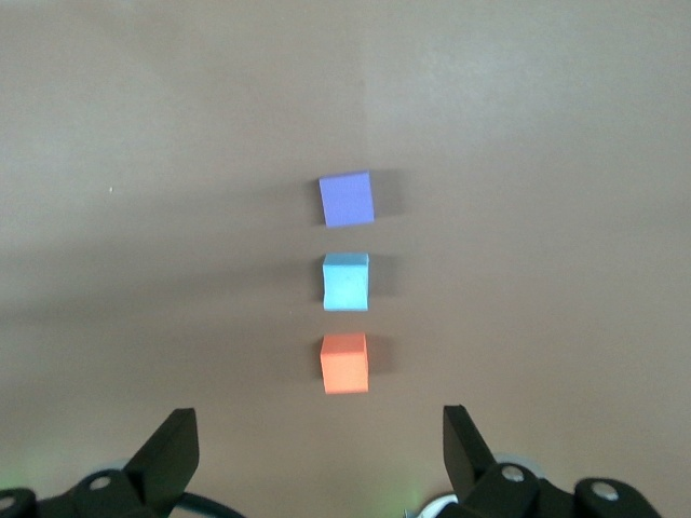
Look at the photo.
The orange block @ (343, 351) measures 0.064 meters across.
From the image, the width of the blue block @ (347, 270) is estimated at 0.058 meters.
